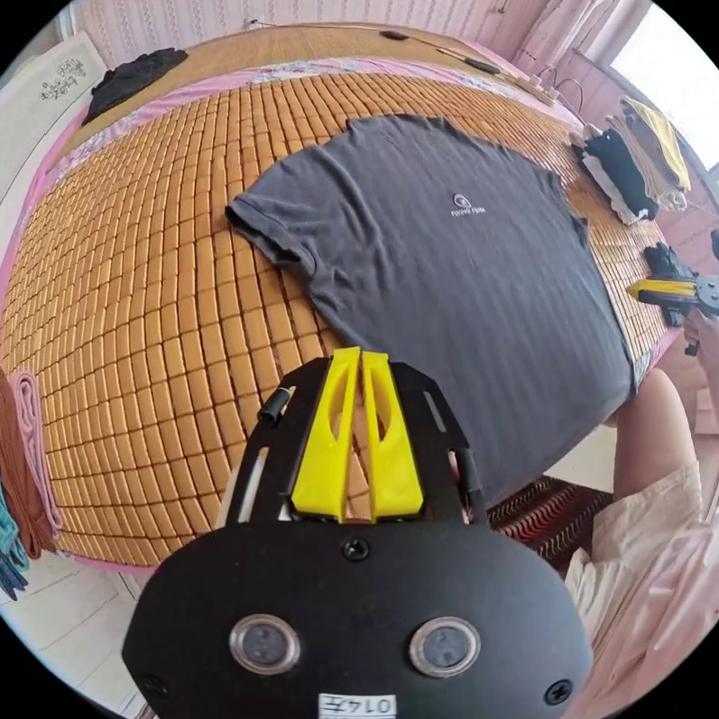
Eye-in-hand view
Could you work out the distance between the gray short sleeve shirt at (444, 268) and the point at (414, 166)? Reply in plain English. The point at (414, 166) lies at a distance from the gray short sleeve shirt at (444, 268) of about 17.6cm.
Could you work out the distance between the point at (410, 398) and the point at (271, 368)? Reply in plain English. The point at (271, 368) lies at a distance from the point at (410, 398) of about 15.9cm.
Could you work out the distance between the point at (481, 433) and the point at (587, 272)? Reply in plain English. The point at (587, 272) lies at a distance from the point at (481, 433) of about 32.8cm.
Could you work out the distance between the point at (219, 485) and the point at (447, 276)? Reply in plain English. The point at (447, 276) lies at a distance from the point at (219, 485) of about 30.9cm.
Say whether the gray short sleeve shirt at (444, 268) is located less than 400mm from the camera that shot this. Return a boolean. true
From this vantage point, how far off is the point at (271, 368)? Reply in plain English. The camera is separated from the point at (271, 368) by 21.8cm.
